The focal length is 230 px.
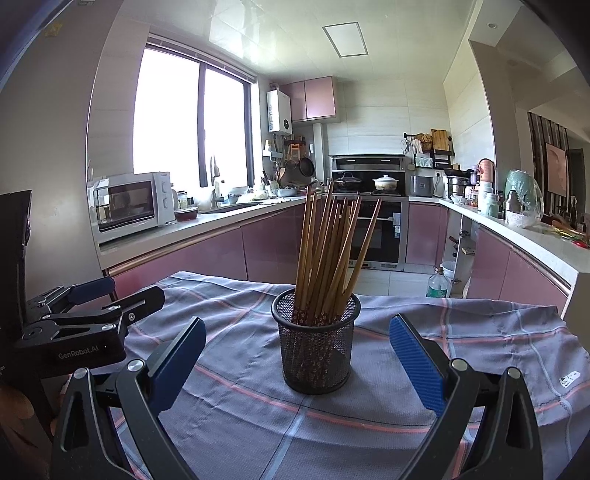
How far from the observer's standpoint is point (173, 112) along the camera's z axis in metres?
1.251

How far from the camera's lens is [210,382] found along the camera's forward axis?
0.229m

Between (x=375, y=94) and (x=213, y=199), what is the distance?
231.6 centimetres

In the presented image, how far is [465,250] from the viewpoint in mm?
1246

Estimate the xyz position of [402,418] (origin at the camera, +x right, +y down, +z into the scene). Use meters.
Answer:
(0.105, 0.161, 0.163)

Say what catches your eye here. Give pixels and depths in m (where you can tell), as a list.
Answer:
- microwave (129, 205): 0.721 m
- black mesh holder (316, 347)
- plaid cloth (368, 436): 0.153 m

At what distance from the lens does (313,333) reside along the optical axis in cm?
18.3

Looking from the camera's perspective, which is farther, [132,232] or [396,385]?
[132,232]

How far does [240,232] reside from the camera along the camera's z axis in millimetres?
1134

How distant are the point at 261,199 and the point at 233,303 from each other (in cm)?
173.0

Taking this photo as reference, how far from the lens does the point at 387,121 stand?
7.294ft

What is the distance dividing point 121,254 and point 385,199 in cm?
214.1

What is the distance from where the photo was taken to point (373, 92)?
2.147 m

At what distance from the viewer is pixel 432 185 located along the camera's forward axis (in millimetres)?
1910

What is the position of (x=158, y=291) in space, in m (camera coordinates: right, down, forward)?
(-0.103, 0.026, 0.145)

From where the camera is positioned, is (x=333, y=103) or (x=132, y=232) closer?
(x=132, y=232)

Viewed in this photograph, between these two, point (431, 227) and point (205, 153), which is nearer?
point (205, 153)

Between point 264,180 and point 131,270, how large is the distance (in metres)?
1.862
